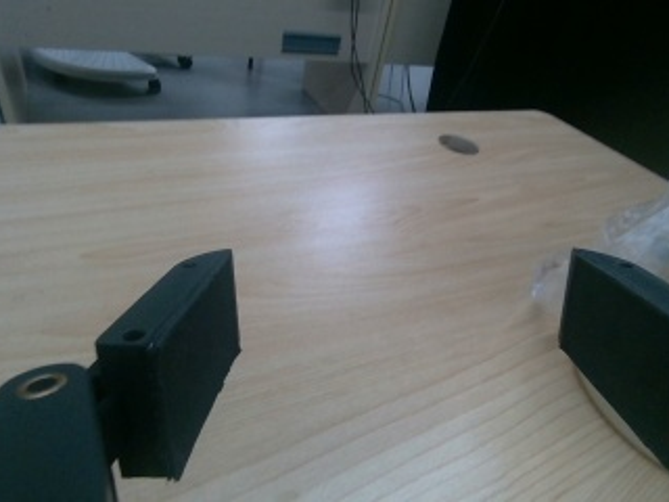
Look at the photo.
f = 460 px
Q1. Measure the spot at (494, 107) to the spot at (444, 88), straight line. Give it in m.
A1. Around 0.187 metres

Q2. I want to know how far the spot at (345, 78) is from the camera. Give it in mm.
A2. Around 1879 millimetres

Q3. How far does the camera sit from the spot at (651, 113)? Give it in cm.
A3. Around 108.9 centimetres

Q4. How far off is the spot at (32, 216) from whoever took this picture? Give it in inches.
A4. Around 12.2 inches

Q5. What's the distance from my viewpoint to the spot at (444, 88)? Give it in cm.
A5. Around 158.4 centimetres

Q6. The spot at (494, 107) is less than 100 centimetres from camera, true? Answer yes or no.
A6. No

